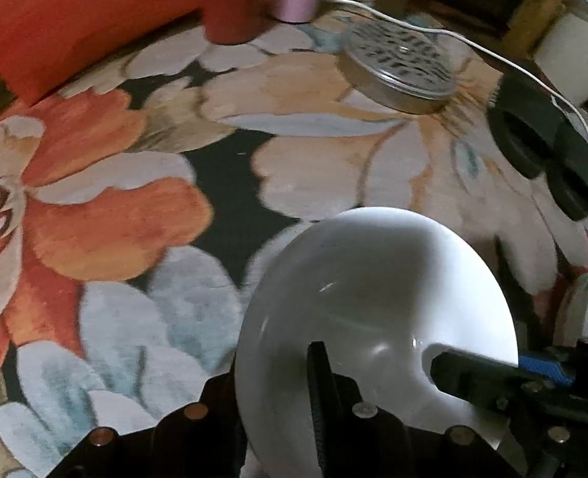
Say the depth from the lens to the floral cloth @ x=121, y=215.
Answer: Around 218 millimeters.
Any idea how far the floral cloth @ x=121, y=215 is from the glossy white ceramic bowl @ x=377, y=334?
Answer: Around 198 millimeters.
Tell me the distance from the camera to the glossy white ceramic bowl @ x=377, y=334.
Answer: Around 141 millimeters.
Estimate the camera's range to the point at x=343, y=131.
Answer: Around 278 millimeters.
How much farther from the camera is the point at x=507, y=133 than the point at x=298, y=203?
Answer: Around 56 millimeters.
